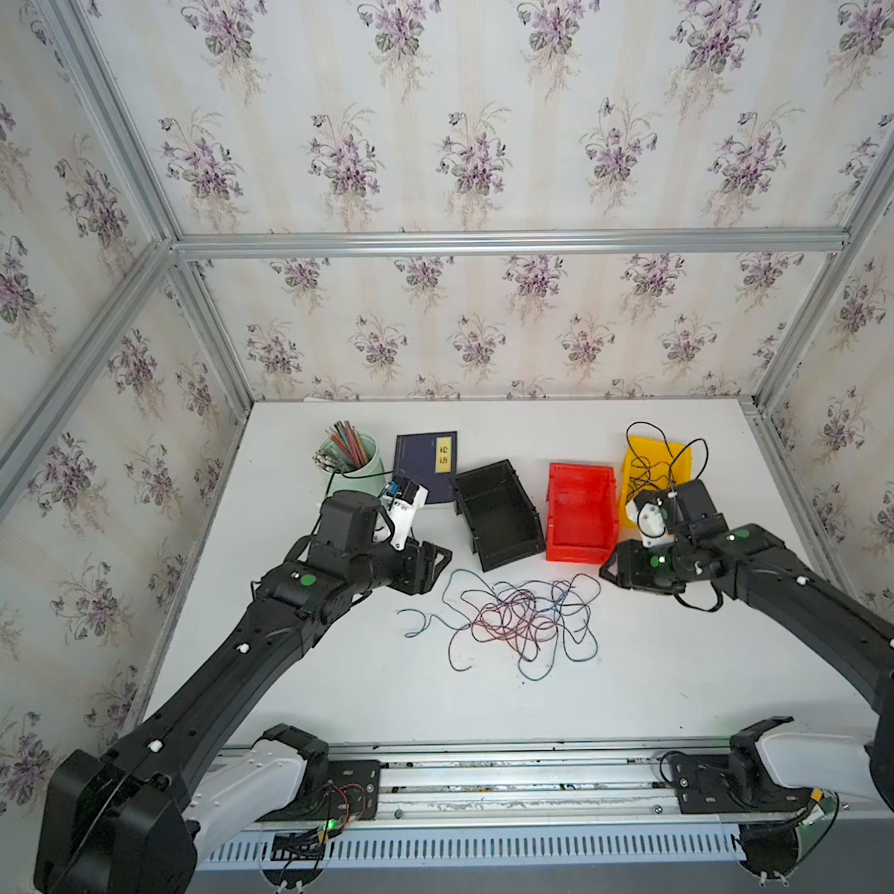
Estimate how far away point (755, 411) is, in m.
1.258
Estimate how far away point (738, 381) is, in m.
1.251
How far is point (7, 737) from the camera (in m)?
0.650
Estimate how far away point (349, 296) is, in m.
1.077
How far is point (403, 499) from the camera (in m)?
0.709
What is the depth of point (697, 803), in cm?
73.2
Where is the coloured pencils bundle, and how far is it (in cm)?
(343, 448), 97.3 cm
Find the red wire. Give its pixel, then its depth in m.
(527, 623), 0.892 m
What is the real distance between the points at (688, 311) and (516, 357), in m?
0.368
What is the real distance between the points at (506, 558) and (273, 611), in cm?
47.6
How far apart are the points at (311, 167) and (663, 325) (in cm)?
73.1
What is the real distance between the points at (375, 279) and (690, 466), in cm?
70.7
